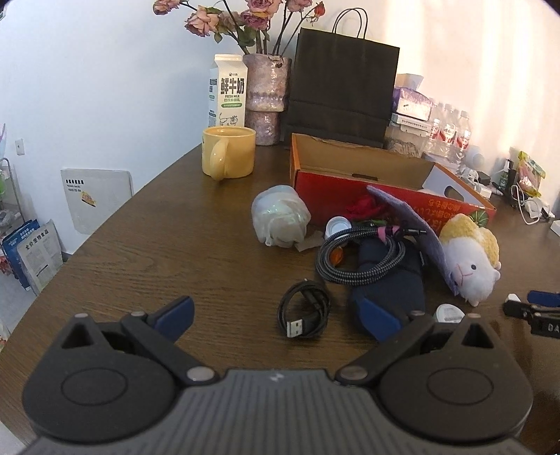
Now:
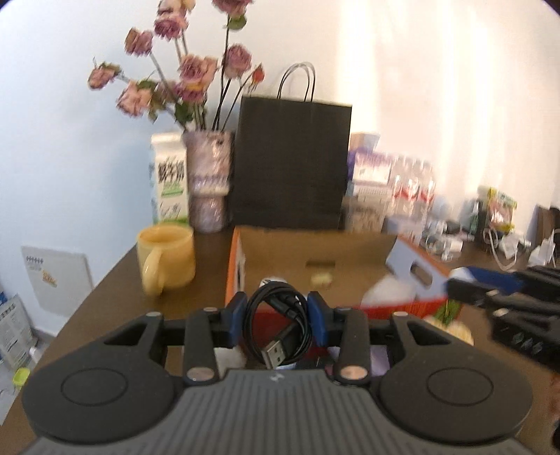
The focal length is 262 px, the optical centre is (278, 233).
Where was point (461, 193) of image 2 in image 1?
[494, 150]
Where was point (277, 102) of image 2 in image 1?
[333, 36]
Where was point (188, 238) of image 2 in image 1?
[251, 135]
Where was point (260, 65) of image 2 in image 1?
[321, 3]
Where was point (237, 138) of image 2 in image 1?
[294, 64]
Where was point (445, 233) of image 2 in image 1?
[476, 181]
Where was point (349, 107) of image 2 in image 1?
[397, 48]
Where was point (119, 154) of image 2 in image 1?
[175, 76]
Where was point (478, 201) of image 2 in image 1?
[509, 161]
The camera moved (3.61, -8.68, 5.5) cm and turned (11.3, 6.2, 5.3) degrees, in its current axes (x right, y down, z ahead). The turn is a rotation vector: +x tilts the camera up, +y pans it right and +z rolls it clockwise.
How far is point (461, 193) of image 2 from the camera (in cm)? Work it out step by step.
In image 1: (494, 150)
Lens distortion: too large to triangulate
Estimated depth ≈ 74.2 cm
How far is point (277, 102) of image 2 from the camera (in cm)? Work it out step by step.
In image 1: (333, 36)
Lens distortion: too large to triangulate
Estimated depth ≈ 53.5 cm
